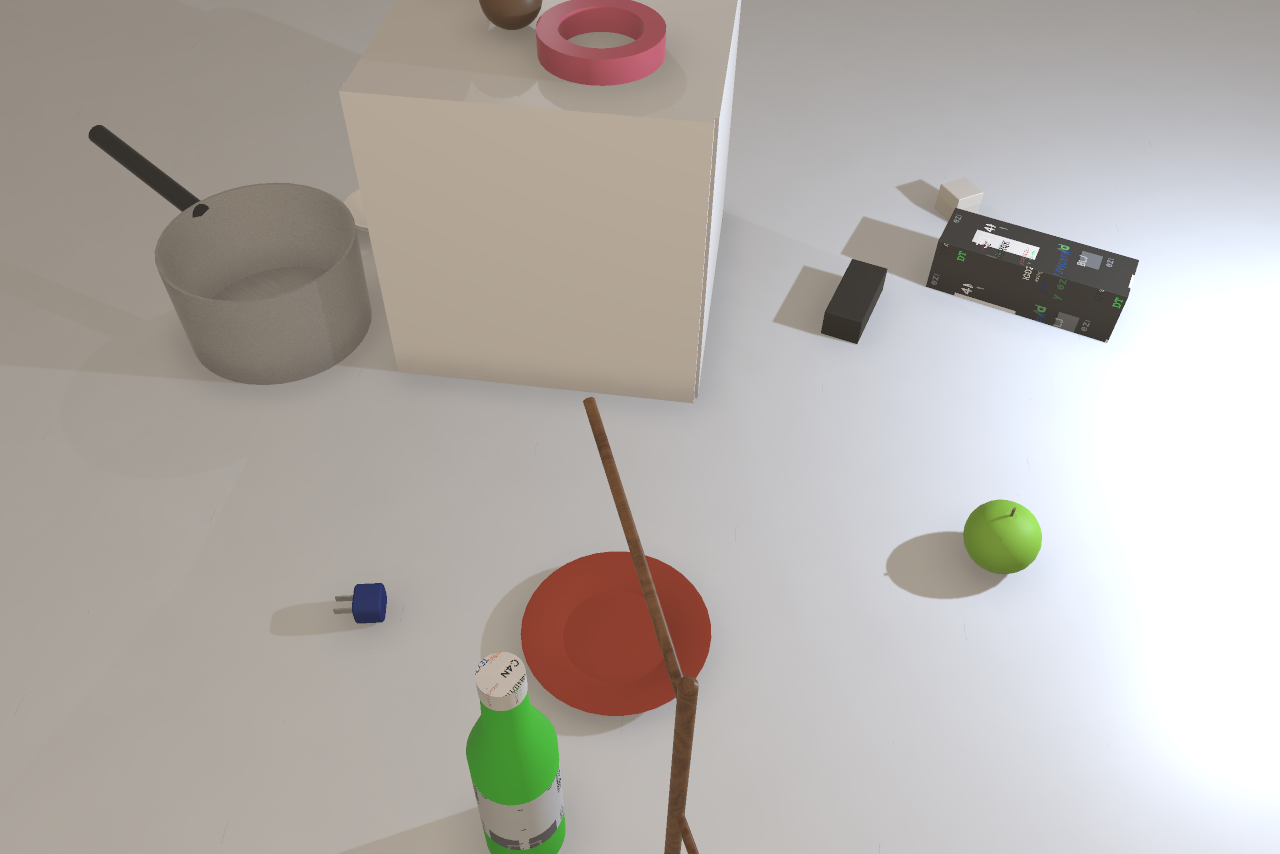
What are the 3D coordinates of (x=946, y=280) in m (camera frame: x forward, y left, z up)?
(1.218, -0.350, 0.167)

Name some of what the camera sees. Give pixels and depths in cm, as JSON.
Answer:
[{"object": "plate", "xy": [612, 634], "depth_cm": 91.1}]

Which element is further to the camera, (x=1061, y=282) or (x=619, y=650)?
(x=1061, y=282)

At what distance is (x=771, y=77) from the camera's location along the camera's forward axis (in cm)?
155.5

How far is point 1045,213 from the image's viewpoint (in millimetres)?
1338

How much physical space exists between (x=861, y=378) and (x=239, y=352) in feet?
2.111

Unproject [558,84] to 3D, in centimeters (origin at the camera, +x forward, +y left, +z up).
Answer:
(90.2, 6.9, 29.0)

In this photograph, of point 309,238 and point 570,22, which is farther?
point 309,238

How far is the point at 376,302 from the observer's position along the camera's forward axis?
120.5cm

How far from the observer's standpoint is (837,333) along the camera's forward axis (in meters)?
1.169

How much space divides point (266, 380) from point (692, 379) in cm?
44.3

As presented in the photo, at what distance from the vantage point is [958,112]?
1.497m

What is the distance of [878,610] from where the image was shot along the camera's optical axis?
0.936 m

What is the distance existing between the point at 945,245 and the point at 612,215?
439mm

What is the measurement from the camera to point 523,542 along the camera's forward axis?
980mm

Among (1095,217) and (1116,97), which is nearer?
(1095,217)

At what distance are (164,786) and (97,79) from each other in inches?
44.27

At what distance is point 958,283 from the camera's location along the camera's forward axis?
1.213 meters
